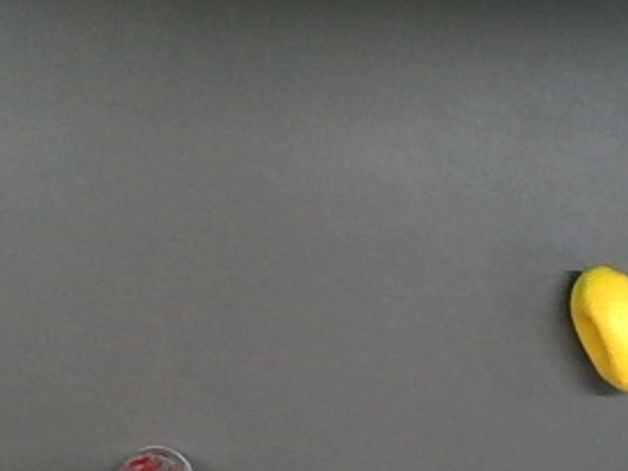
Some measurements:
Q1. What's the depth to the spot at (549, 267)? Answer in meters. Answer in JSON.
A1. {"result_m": 0.602}

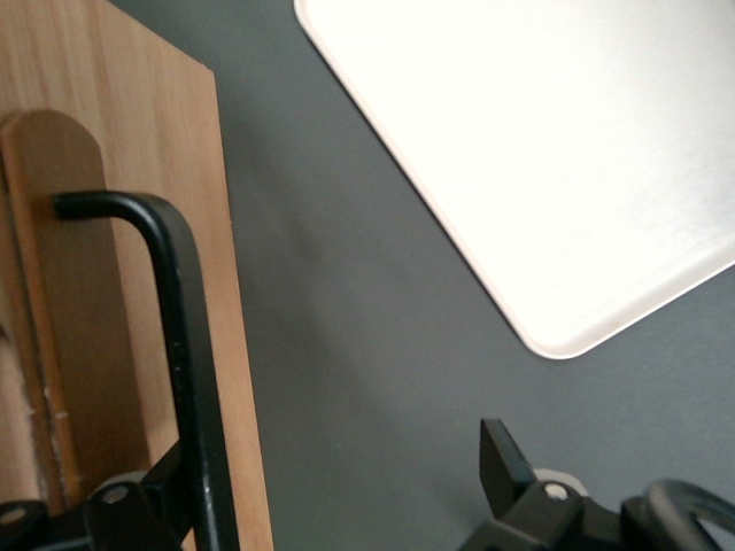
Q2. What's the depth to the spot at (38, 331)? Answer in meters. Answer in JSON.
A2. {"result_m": 0.113}

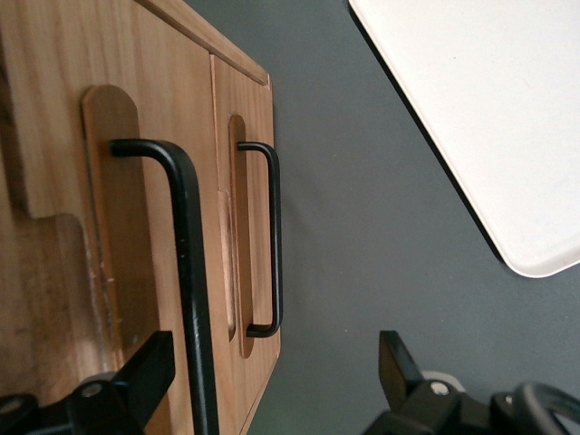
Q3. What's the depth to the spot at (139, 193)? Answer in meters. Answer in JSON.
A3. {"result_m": 0.156}

